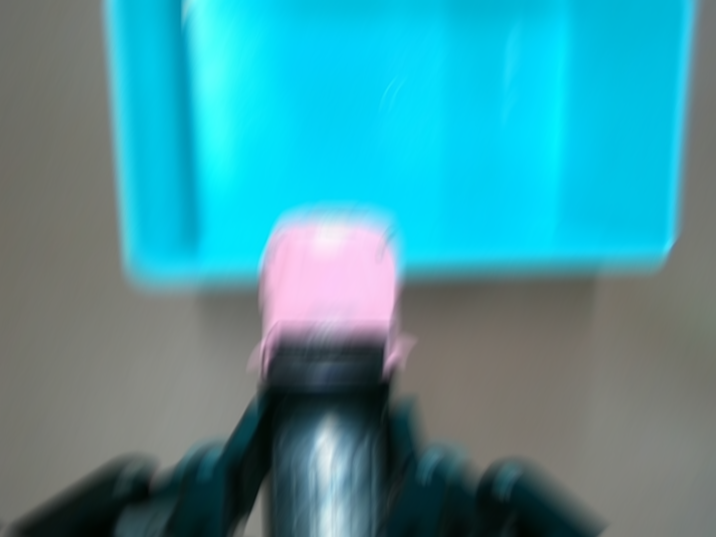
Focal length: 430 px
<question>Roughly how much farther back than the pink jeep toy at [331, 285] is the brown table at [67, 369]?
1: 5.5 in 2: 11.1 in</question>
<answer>1</answer>
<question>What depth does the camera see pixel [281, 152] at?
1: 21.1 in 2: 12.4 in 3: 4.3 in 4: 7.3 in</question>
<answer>2</answer>
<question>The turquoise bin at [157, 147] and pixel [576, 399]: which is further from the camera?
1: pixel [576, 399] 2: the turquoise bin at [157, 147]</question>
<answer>1</answer>
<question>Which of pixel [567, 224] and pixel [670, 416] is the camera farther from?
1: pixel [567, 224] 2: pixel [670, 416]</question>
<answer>2</answer>
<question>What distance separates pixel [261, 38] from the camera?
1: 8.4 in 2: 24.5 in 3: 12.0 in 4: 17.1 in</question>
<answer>3</answer>
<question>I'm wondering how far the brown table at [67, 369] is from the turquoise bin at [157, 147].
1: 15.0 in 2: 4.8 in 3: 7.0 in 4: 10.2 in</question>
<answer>3</answer>
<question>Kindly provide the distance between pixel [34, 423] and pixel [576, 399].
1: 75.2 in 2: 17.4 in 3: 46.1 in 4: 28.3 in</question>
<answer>2</answer>
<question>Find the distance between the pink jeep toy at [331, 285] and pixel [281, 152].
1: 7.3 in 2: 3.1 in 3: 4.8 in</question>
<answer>1</answer>
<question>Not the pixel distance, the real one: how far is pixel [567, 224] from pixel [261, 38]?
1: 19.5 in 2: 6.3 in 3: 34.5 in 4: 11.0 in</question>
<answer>4</answer>
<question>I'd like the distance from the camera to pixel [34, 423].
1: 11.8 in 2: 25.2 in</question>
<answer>1</answer>
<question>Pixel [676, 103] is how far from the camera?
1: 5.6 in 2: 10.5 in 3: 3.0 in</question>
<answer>2</answer>
